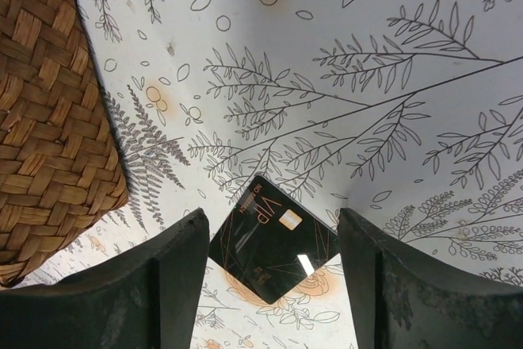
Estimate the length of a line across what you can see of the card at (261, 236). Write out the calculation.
True size ≈ 5.4 cm
Endpoints: (230, 213), (310, 274)
Apparent size = √((310 - 230)² + (274 - 213)²) = 101 px
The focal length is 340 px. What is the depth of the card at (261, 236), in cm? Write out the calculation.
Distance from the camera = focal length · true size / apparent size = 340 · 5.4 / 101 = 18.2 cm
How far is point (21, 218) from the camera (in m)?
0.153
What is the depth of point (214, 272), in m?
0.225
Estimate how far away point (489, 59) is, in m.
0.098
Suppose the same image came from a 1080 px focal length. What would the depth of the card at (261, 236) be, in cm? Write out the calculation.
Distance from the camera = focal length · true size / apparent size = 1080 · 5.4 / 101 = 57.7 cm
